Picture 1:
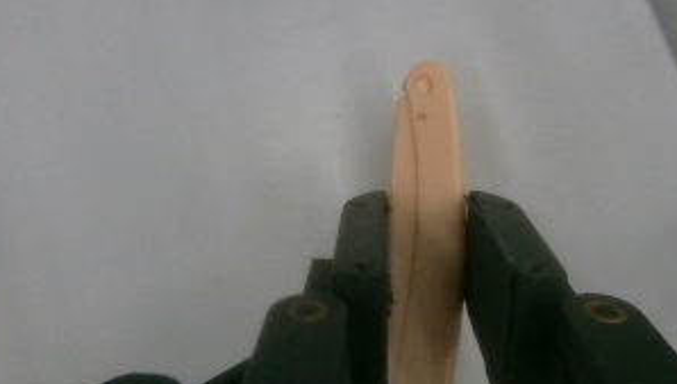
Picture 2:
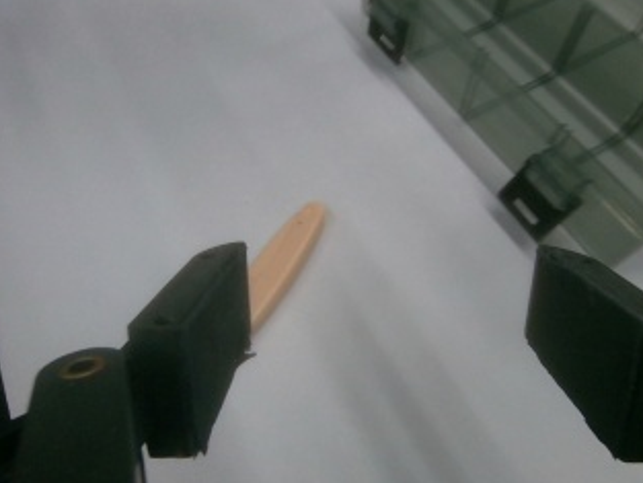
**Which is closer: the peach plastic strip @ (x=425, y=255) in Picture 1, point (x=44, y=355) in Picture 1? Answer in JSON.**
{"result": "peach plastic strip @ (x=425, y=255) in Picture 1"}

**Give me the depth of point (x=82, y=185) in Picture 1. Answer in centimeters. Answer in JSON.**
{"result_cm": 14.2}

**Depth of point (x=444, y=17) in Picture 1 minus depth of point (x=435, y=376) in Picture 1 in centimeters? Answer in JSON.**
{"result_cm": 5.1}

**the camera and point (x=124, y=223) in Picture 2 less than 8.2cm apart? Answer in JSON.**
{"result": false}

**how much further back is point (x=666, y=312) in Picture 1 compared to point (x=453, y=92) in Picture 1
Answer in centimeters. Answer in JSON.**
{"result_cm": 4.0}

